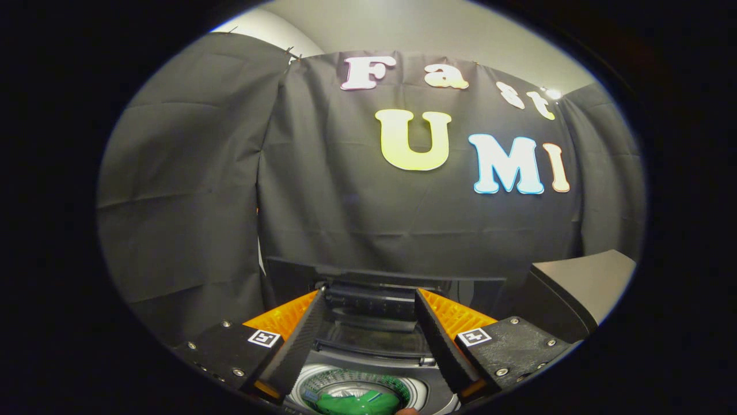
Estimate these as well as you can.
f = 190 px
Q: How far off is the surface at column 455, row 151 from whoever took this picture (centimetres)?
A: 69.7 cm
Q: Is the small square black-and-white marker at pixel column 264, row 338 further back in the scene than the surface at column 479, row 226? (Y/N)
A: N
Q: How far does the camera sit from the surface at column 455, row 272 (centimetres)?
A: 70.4 cm
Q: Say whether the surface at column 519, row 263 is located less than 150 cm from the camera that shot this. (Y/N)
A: Y
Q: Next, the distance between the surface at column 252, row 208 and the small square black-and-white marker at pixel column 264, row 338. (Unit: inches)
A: 26.9 in
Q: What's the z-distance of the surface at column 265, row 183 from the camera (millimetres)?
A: 632 mm
